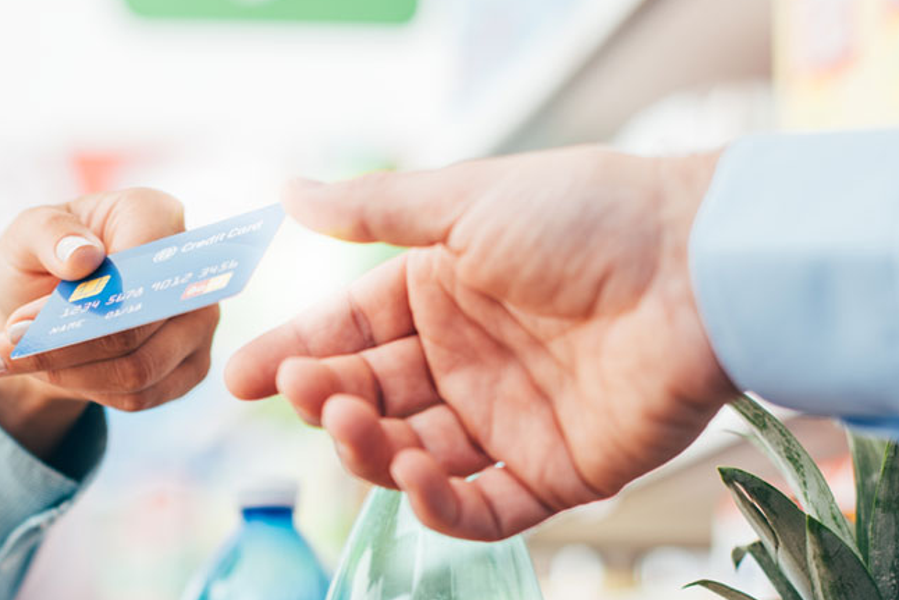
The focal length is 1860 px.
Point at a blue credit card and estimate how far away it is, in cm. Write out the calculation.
Location: (153, 281)
Opposite edges: (9, 358), (283, 220)
Apparent size = √((283 - 9)² + (358 - 220)²) = 307 px
Actual size ≈ 9.8 cm
Distance from the camera = focal length × actual size / apparent size = 1860 × 9.8 / 307 = 59.4 cm
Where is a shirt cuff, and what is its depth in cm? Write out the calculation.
Location: (838, 272)
Opposite edges: (793, 135), (887, 416)
Apparent size = √((887 - 793)² + (416 - 135)²) = 296 px
Actual size ≈ 8.6 cm
Distance from the camera = focal length × actual size / apparent size = 1860 × 8.6 / 296 = 54.0 cm
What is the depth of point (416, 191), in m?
0.593
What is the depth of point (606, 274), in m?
0.575
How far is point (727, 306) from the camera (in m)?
0.547
